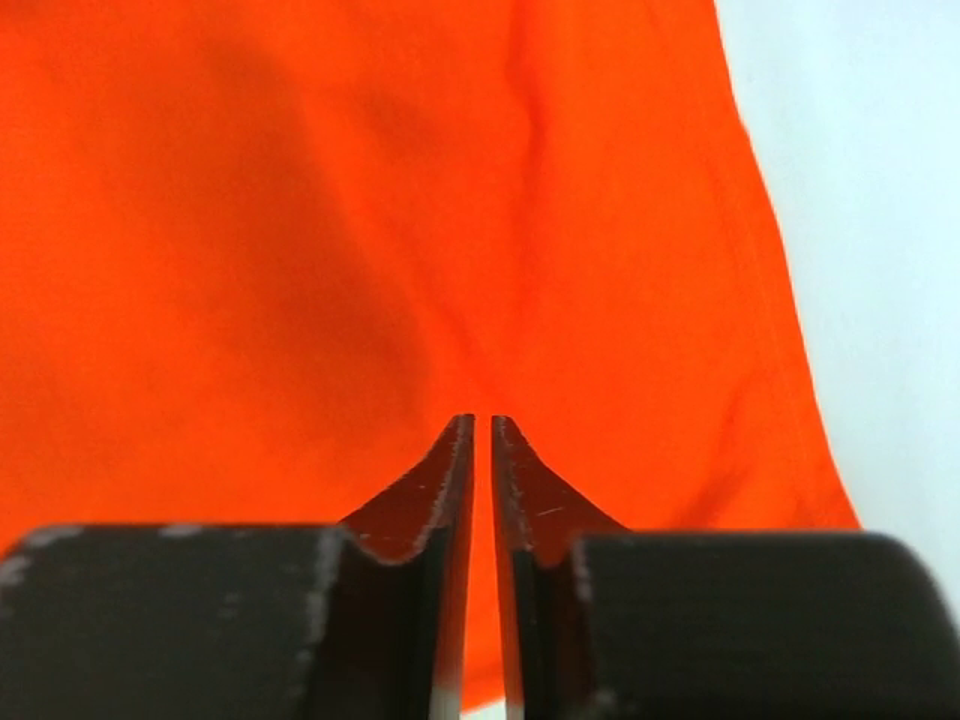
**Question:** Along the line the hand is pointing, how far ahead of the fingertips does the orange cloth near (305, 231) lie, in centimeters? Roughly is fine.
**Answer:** The approach-axis offset between the TCP and the orange cloth is 8 cm.

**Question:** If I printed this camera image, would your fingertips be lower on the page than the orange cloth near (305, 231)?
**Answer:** Yes.

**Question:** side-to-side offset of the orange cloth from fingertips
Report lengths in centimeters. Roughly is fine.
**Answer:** Measured left/right from the fingertips, the orange cloth sits 6 cm left.

